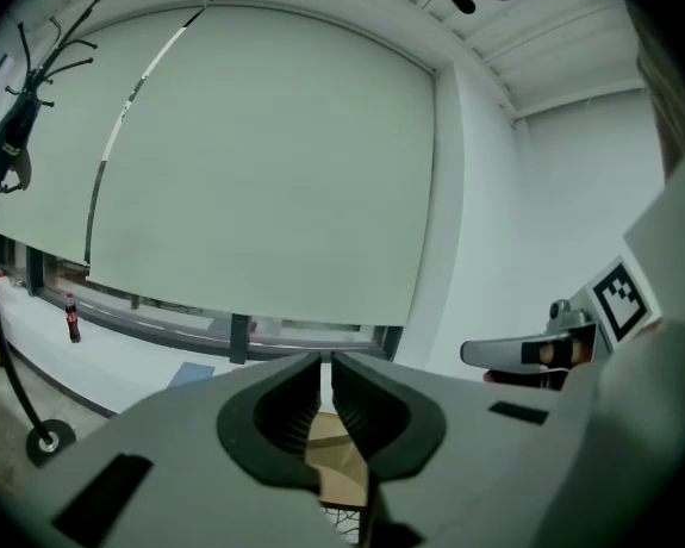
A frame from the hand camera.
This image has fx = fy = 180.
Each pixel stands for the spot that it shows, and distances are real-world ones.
Straight-line distance, point column 466, row 151 to point column 373, row 315: 1.05 meters.
Straight-line distance, point column 388, row 305 to point column 362, row 240: 0.38 meters.
Straight-line distance, point column 493, row 213 to point column 275, row 243: 1.30 meters.
